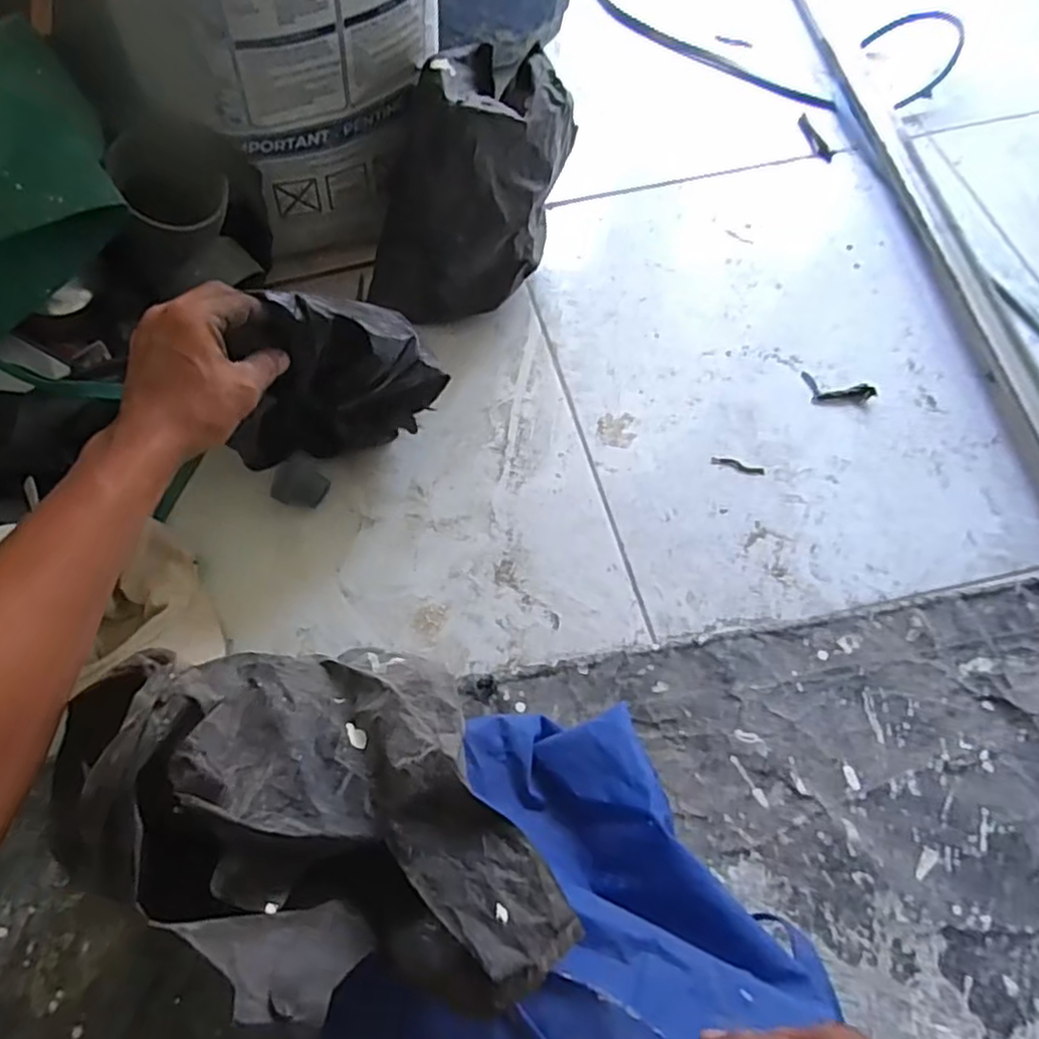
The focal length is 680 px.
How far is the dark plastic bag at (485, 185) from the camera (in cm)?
62.9
